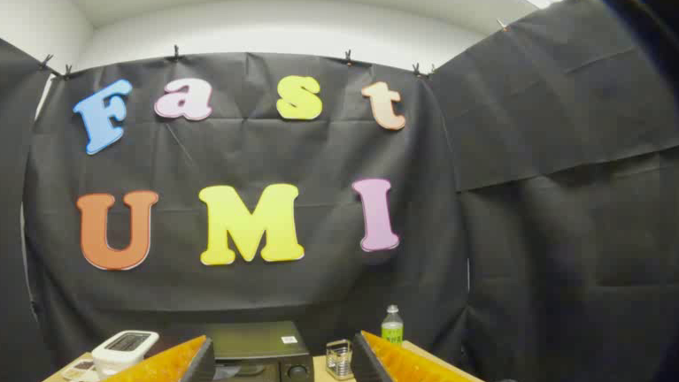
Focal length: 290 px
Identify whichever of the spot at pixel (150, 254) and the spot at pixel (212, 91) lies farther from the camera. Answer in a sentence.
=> The spot at pixel (212, 91) is deeper.
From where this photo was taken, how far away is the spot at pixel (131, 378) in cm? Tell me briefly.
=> Somewhere near 6.4 cm.
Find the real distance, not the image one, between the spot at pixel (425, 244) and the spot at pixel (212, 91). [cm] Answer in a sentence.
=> That's roughly 112.3 cm.
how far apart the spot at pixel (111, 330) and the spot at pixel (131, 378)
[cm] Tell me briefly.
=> Around 95.7 cm.
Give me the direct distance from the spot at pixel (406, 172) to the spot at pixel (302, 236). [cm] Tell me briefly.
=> About 53.0 cm, straight-line.
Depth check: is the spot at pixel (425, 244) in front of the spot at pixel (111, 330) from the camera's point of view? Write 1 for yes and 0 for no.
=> 0
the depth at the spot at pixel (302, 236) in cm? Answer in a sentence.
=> Its depth is about 97.8 cm.
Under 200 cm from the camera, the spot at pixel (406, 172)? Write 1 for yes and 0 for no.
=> 1
